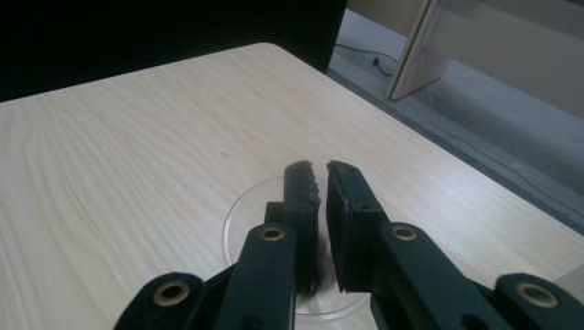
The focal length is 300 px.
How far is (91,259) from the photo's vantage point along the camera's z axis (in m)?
0.20

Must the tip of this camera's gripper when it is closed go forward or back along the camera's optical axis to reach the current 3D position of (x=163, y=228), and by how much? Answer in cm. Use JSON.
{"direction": "forward", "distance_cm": 11.3}

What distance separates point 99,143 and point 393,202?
27.8cm

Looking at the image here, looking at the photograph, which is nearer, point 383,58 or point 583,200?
point 583,200

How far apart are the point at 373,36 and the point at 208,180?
83.28 inches

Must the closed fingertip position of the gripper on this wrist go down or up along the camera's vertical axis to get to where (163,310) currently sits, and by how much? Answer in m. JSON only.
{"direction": "down", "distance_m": 0.018}

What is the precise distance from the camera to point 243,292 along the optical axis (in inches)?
2.19

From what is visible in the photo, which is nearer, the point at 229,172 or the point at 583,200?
the point at 229,172

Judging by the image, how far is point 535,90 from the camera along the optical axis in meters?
1.15

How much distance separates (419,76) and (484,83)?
0.62m

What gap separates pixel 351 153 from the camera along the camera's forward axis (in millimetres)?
316

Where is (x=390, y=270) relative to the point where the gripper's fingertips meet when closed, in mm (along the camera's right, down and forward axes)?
(13, 15, -47)

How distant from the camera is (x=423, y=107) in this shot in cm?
164.6

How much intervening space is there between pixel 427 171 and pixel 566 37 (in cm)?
117.2

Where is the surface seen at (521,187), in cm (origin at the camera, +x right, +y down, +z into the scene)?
(101.7, 9.6, 130.8)

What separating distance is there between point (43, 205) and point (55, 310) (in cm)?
8.7

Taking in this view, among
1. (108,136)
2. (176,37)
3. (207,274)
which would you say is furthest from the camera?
(176,37)

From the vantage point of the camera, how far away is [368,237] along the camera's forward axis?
0.263 feet

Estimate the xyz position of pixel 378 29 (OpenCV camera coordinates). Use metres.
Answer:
(0.592, -0.927, 2.019)

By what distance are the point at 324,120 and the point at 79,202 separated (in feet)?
0.82

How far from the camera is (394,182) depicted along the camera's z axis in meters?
0.29

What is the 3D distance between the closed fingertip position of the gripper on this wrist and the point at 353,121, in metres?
0.26

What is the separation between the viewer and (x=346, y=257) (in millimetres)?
81

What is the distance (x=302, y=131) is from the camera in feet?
1.08

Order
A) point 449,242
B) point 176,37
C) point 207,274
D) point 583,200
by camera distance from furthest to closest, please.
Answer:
point 583,200, point 176,37, point 449,242, point 207,274

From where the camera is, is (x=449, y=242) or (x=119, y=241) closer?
(x=119, y=241)

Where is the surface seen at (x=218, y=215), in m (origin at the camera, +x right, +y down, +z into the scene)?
(-0.058, 0.040, 0.241)
